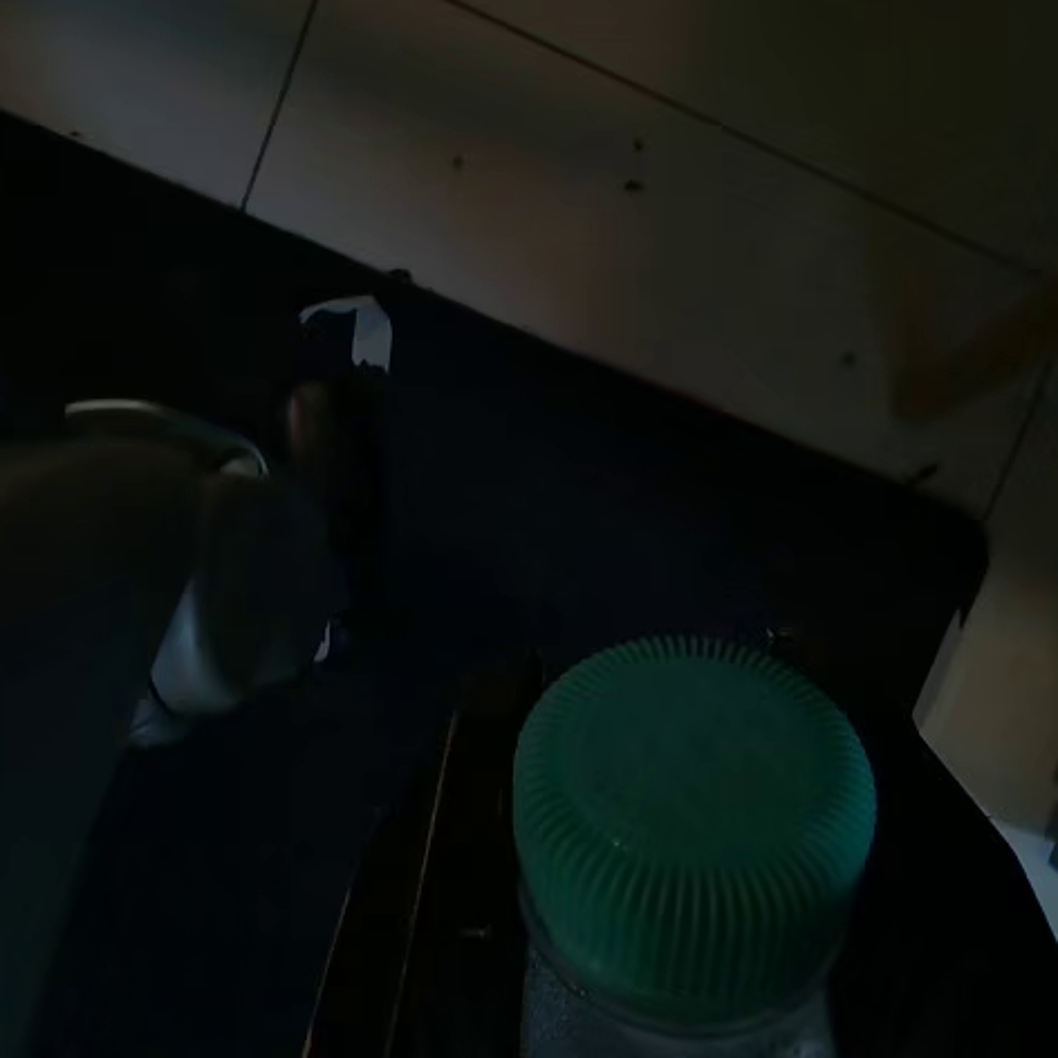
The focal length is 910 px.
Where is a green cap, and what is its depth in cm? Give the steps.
Pixel: (691, 826)
Opposite edges: (627, 1014), (739, 647)
Apparent size = sqrt((739 - 627)**2 + (1014 - 647)**2) = 384 px
Real size ~ 2.8 cm
Distance from the camera = focal length * real size / apparent size = 910 * 2.8 / 384 = 6.6 cm
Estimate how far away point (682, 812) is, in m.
0.06
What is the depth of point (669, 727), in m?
0.07
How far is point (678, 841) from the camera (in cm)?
6.2
